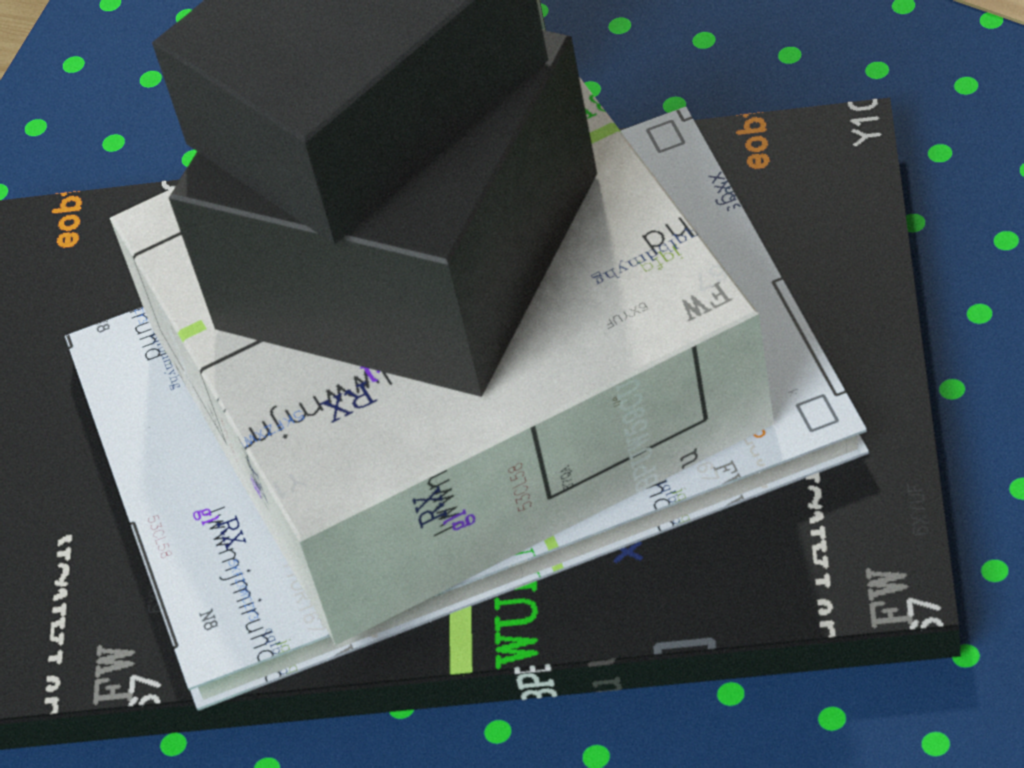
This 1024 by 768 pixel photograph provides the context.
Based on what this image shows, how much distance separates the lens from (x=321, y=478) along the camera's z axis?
719mm

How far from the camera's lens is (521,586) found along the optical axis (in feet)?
2.489

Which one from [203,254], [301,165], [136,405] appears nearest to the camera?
[301,165]

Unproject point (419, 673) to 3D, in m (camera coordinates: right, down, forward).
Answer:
(-0.022, 0.069, 0.748)

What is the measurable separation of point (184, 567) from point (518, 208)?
0.412 ft

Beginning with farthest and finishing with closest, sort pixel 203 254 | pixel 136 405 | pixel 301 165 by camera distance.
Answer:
pixel 136 405 → pixel 203 254 → pixel 301 165

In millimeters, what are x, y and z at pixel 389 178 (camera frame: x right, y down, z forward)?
(-27, -45, 696)

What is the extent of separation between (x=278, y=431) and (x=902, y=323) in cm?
16.6

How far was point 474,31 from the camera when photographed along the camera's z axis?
69.2 cm

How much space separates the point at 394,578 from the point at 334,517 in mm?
31

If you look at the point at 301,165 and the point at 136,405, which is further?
the point at 136,405

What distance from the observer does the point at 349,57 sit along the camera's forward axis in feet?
2.231

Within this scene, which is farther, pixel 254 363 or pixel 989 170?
pixel 989 170

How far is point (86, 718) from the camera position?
75.6 centimetres

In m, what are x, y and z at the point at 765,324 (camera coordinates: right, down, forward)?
(0.063, -0.015, 0.784)

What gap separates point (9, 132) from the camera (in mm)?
895

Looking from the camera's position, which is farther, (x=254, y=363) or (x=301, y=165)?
(x=254, y=363)

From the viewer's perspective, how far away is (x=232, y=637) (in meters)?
0.750

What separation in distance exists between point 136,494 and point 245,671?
60mm

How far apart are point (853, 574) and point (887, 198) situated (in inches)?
4.62

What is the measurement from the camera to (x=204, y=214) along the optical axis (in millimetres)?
711

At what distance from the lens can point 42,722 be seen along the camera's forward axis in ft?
2.485
